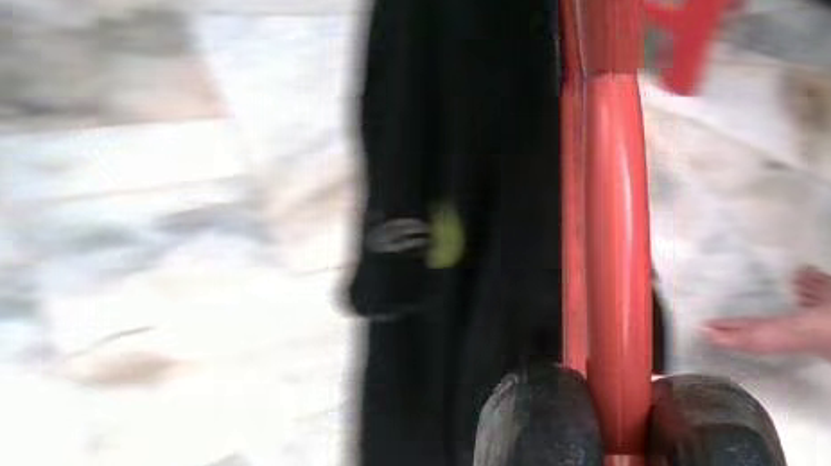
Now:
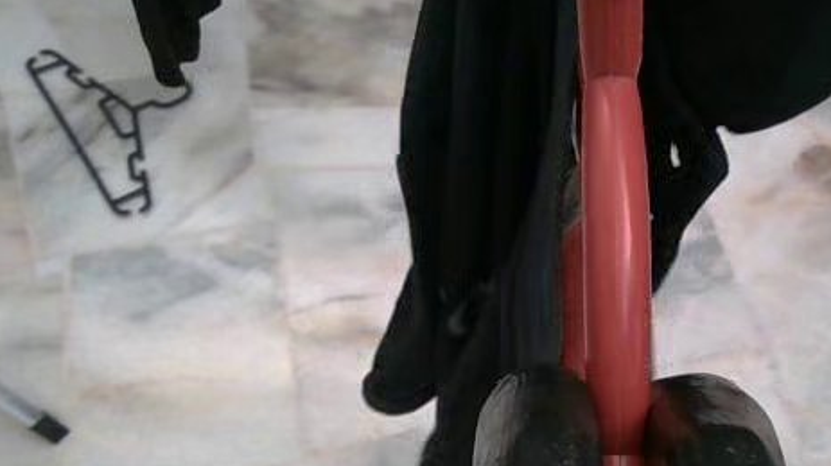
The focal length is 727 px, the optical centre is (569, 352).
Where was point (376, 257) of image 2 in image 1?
[157, 284]
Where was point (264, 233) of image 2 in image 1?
[17, 277]
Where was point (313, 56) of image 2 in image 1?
[40, 75]
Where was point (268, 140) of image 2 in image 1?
[2, 174]
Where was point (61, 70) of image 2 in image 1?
out of view
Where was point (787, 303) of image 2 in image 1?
hidden
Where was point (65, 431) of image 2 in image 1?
out of view
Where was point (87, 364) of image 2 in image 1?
out of view
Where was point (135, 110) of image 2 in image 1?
out of view
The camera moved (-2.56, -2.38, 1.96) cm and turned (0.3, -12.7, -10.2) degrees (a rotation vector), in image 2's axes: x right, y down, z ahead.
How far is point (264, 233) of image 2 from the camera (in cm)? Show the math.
In image 1: (17, 277)
Lens distortion: too large to triangulate
Depth ~ 97.3 cm
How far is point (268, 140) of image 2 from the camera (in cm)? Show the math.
In image 1: (2, 174)
Lens distortion: too large to triangulate
Depth ~ 104.3 cm
